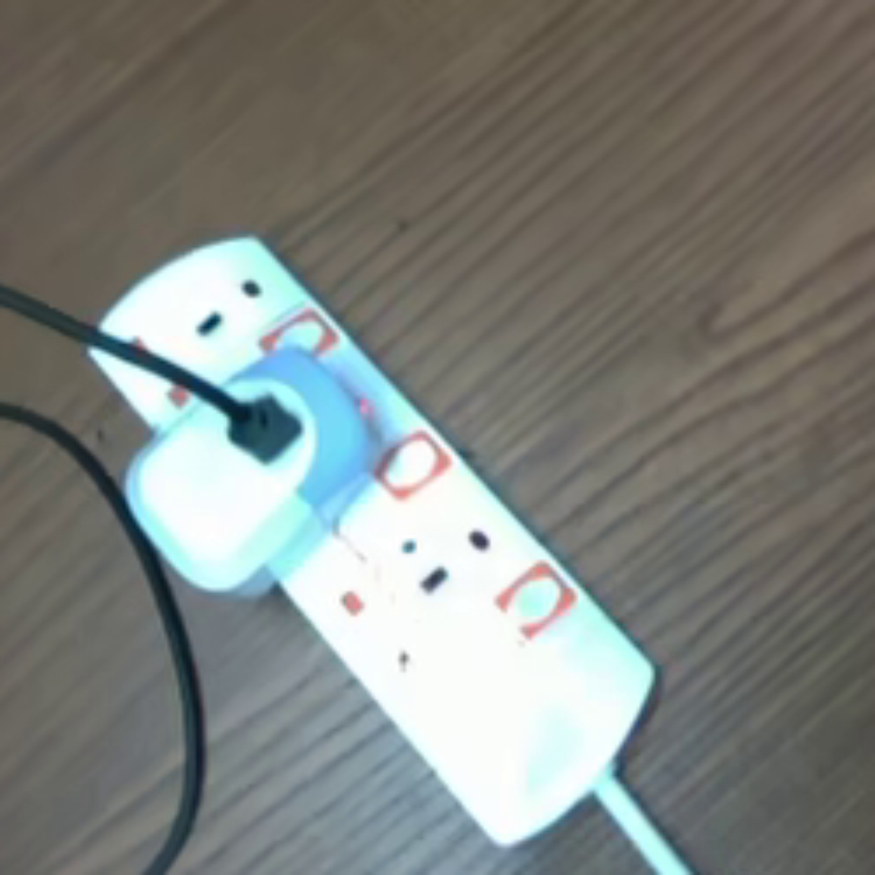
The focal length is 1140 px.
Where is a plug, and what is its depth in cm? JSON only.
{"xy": [250, 481], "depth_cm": 30.8}
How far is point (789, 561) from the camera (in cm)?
33.7
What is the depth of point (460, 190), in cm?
38.2
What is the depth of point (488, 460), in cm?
35.9
